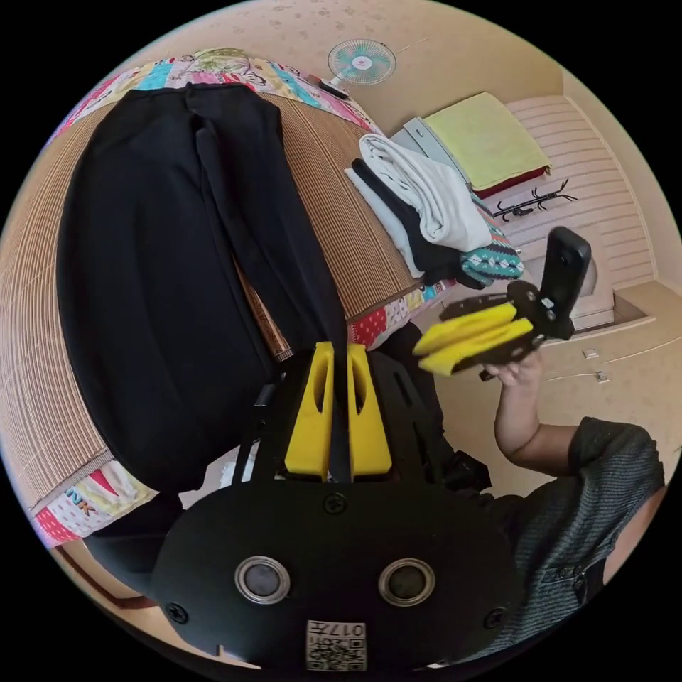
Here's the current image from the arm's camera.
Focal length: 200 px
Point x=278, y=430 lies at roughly 71 millimetres from the camera.
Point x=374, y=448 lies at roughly 67 millimetres from the camera.
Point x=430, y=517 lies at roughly 42 millimetres from the camera.
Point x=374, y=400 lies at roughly 85 millimetres from the camera.
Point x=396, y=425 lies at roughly 74 millimetres from the camera.
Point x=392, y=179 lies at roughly 368 millimetres from the camera.
